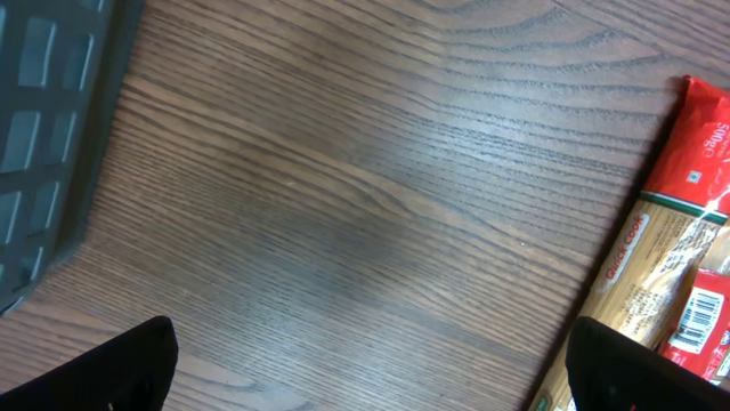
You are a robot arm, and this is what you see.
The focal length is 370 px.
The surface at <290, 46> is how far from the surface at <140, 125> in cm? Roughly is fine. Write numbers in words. ten centimetres
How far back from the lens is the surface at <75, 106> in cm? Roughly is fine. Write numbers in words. eighteen centimetres
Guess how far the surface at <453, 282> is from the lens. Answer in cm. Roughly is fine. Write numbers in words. twenty-three centimetres
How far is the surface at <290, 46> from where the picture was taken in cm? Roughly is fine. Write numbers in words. twenty-one centimetres
